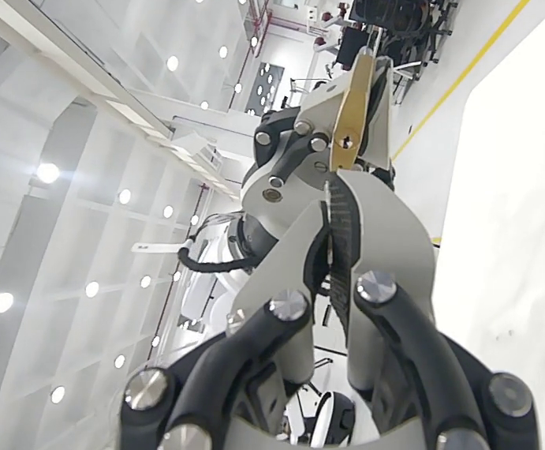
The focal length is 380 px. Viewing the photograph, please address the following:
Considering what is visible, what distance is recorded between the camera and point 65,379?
200.34 inches

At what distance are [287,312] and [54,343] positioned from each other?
5509mm

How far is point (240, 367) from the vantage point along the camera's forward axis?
7.8 cm

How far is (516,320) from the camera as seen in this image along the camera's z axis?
32.6 cm

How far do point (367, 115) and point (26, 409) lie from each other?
5666mm

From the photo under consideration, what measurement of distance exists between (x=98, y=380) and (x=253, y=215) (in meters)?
6.457

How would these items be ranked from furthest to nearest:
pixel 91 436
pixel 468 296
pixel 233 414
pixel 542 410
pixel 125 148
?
pixel 91 436
pixel 125 148
pixel 468 296
pixel 542 410
pixel 233 414

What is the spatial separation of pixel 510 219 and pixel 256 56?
708.5 cm

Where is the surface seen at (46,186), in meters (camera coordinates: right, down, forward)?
(-2.387, -0.414, 4.085)

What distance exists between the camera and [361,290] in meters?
0.085

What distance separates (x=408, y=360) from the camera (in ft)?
0.241

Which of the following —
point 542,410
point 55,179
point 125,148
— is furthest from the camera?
point 125,148

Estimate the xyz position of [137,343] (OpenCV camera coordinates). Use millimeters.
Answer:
(-2178, 1892, 6361)

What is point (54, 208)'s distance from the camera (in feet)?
13.772

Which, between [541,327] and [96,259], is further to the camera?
[96,259]

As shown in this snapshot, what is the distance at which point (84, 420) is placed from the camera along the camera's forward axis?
564.0cm

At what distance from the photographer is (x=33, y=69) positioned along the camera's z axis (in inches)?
135.68

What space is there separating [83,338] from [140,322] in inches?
48.57

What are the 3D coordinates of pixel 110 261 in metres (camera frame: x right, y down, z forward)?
(-2.238, 0.489, 5.387)

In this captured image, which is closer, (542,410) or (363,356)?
(363,356)

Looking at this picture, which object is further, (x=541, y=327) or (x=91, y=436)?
(x=91, y=436)

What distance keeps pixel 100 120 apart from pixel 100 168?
590 millimetres

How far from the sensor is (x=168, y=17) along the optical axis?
4.991 m
